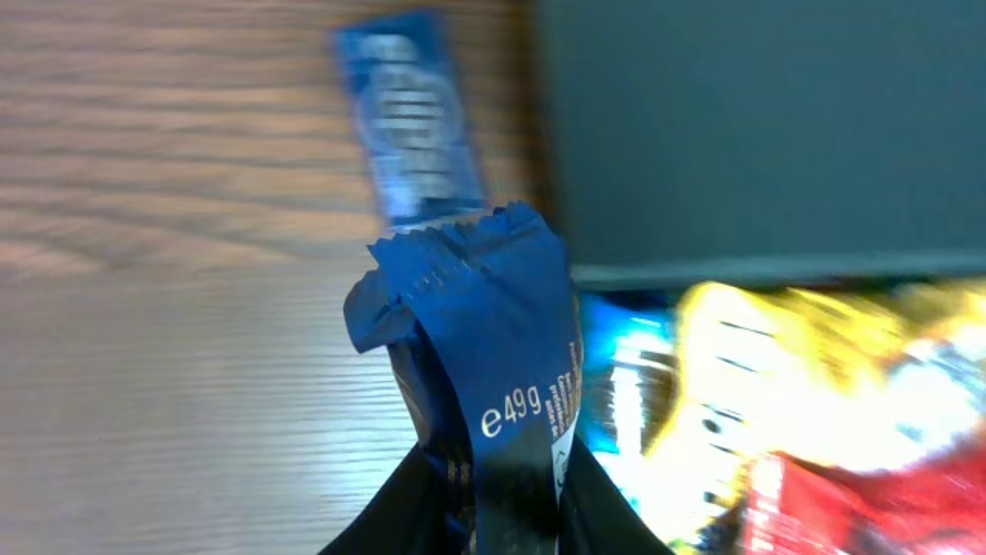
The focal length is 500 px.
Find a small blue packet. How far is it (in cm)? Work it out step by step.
Position in the image: (395, 59)
Edge pixels: (360, 131), (461, 106)
Size in pixels = sqrt((461 - 360)**2 + (131 - 106)**2) = 104 px
True size ~ 3.8 cm
Distance from the camera = focal length * true size / size in pixels = 500 * 3.8 / 104 = 18.3 cm
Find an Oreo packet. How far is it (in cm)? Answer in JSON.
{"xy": [464, 302], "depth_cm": 6.3}
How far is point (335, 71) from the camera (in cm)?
20.0
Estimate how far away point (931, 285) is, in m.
0.186
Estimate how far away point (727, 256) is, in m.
0.140
